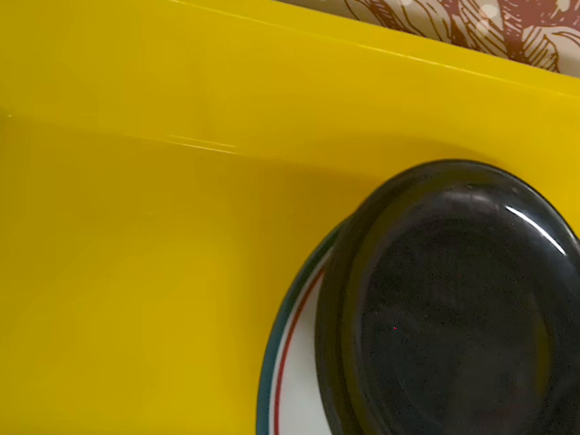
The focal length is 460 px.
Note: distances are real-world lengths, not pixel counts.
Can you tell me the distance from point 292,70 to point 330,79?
0.016 meters

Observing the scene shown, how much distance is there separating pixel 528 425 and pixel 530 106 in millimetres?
129

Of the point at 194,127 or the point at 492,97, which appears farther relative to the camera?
the point at 194,127

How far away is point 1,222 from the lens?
242 millimetres

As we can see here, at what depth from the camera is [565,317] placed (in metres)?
0.182

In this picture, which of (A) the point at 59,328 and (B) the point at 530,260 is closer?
(B) the point at 530,260

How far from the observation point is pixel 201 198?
0.251 meters

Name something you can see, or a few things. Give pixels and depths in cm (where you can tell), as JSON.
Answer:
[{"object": "black glossy round plate", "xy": [461, 360]}, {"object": "yellow rectangular plastic bin", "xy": [34, 245], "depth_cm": 23.9}]

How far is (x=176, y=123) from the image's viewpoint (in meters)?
0.250

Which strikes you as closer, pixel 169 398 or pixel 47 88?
pixel 169 398

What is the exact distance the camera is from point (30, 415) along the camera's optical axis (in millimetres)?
215

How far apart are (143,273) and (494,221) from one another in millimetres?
164

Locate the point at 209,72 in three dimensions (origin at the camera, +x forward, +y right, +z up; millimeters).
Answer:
(216, -32, 59)

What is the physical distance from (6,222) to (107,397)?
8.8cm

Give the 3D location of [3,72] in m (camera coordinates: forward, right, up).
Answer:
(0.239, -0.121, 0.060)

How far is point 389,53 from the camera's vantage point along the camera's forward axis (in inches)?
7.16

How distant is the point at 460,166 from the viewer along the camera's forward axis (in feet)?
0.630

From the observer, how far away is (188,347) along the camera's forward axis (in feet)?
0.741
